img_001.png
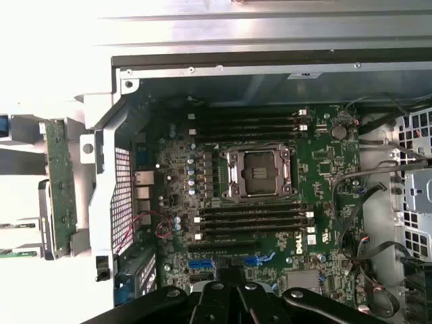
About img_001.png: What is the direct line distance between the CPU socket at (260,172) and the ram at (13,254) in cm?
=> around 34.1 centimetres
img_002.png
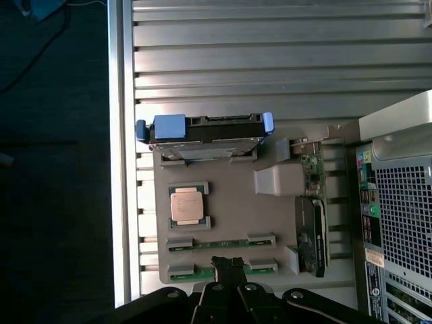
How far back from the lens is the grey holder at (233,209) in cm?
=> around 37.3 centimetres
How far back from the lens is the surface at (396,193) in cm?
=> around 29.8 centimetres
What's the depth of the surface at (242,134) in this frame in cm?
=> around 23.2 centimetres
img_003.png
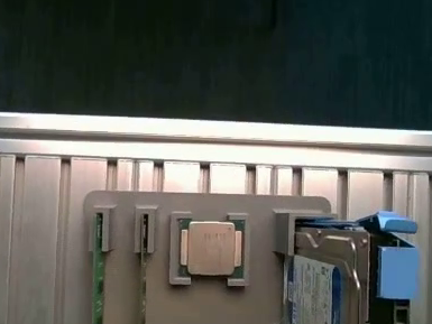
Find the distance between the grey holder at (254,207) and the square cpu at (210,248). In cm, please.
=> around 5.4 centimetres
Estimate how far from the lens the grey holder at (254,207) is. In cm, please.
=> around 37.9 centimetres
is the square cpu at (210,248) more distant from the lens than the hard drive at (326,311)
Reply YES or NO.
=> YES
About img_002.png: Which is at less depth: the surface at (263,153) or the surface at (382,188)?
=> the surface at (382,188)
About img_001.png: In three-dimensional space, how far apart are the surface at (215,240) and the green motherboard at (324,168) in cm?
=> around 17.8 centimetres
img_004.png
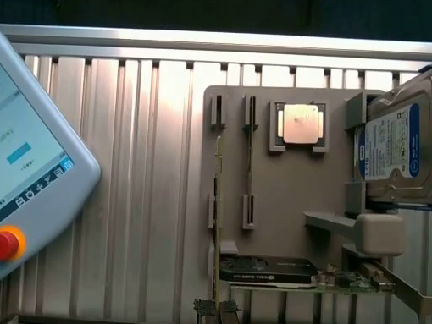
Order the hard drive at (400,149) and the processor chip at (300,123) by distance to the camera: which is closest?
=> the hard drive
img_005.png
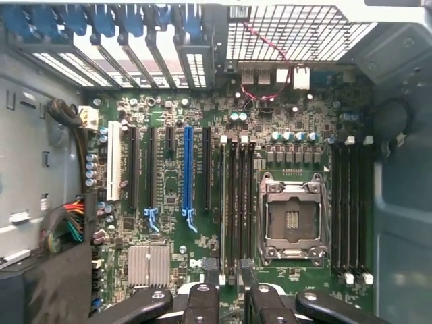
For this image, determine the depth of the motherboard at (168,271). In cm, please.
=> around 29.1 centimetres
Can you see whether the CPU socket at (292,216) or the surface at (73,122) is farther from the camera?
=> the CPU socket at (292,216)
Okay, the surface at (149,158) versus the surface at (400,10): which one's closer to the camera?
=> the surface at (400,10)
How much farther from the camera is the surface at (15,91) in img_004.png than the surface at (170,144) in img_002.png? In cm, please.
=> 10.9 centimetres
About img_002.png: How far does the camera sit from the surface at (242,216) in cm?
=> around 37.3 centimetres
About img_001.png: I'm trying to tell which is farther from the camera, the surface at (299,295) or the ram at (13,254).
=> the ram at (13,254)
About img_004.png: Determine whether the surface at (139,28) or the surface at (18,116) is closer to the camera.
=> the surface at (18,116)
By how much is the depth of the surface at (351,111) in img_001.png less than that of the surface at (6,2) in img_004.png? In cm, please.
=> 89.4 centimetres
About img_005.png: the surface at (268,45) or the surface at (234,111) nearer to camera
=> the surface at (268,45)
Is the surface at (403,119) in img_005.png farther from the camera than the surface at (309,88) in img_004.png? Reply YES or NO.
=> NO
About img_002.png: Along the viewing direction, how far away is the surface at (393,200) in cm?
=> around 30.2 centimetres
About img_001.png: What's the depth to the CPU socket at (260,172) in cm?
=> around 36.0 centimetres
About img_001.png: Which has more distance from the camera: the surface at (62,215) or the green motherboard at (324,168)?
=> the green motherboard at (324,168)
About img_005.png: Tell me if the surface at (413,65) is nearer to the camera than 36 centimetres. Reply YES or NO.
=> YES
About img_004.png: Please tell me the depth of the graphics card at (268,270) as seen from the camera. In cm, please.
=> around 30.2 centimetres
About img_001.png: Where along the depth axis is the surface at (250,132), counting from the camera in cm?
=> around 36.2 centimetres
